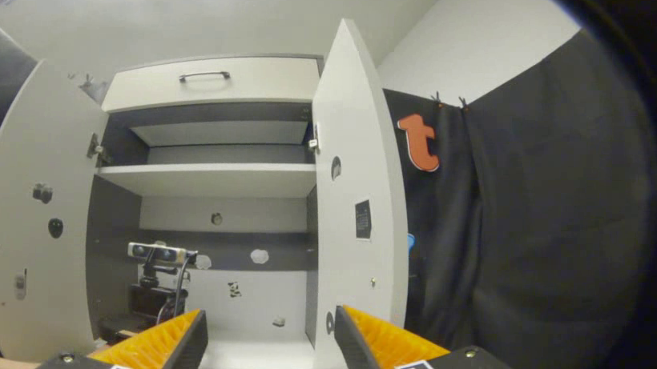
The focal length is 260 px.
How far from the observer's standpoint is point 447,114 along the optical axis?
1.128m

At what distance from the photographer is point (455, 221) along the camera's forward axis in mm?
955

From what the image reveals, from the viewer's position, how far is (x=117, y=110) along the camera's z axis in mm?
400

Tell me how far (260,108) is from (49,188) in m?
0.457

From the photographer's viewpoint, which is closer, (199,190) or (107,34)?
(199,190)

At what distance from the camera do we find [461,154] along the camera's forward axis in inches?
41.99

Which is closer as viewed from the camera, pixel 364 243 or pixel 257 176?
pixel 364 243

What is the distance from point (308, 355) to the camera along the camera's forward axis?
47.4 centimetres

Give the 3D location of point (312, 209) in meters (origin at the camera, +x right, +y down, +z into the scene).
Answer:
(-0.039, 0.069, 0.624)

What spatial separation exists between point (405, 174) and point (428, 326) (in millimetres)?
694

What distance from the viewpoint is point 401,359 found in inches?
3.25

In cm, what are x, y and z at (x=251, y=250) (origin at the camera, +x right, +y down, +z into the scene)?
(-21.1, 21.1, 66.7)

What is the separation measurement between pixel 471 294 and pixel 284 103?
3.625ft

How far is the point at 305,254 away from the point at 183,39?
2038 mm

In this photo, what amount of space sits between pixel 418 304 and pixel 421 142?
71.8 centimetres

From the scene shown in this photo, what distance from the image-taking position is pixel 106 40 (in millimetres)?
1155

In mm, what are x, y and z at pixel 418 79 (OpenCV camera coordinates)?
(683, -842, 1632)

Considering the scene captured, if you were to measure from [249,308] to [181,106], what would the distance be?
2.066 ft

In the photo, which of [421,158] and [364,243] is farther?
[421,158]

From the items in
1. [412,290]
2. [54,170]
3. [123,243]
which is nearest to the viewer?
[54,170]

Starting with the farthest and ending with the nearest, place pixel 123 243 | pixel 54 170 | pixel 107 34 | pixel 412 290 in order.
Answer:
1. pixel 107 34
2. pixel 412 290
3. pixel 123 243
4. pixel 54 170

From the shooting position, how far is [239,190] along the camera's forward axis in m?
0.611

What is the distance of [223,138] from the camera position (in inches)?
26.37
